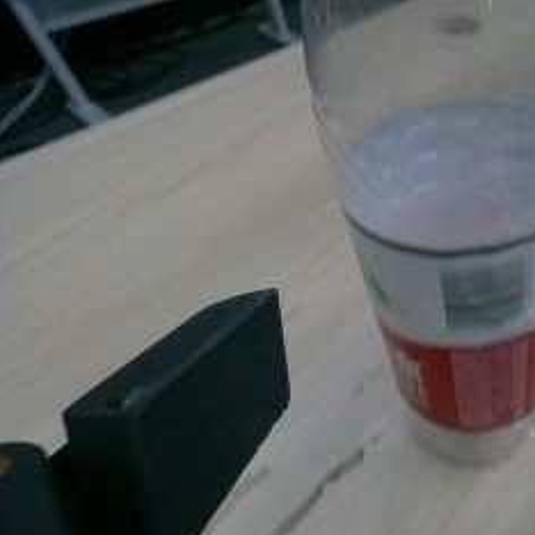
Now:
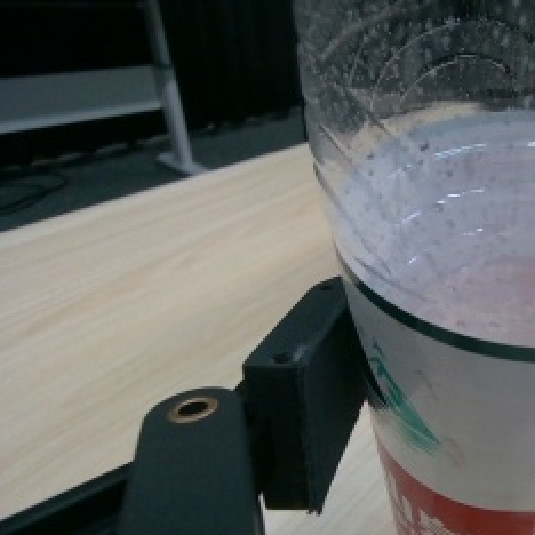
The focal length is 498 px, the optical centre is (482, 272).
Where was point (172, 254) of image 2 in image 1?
[270, 124]
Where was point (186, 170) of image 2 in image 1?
[282, 39]
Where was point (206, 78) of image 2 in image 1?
out of view
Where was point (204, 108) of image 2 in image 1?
out of view
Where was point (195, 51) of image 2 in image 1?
out of view
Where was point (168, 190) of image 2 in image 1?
[262, 64]
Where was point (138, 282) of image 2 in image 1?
[245, 148]
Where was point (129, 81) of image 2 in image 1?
out of view
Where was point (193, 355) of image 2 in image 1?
[291, 208]
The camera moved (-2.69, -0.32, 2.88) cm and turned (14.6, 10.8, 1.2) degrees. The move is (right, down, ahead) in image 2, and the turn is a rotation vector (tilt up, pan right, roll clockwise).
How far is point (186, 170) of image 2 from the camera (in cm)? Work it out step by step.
In image 1: (282, 39)
Lens distortion: small
With the camera's turn undone = (282, 39) rotated by (-14.6, -10.8, -1.2) degrees = (182, 171)
Shift in x = 182 − 186 = -4 px, too small to triangulate
Depth ≈ 187.4 cm
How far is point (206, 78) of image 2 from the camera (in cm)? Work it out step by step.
In image 1: out of view, so can't triangulate
Depth ≈ 215.2 cm
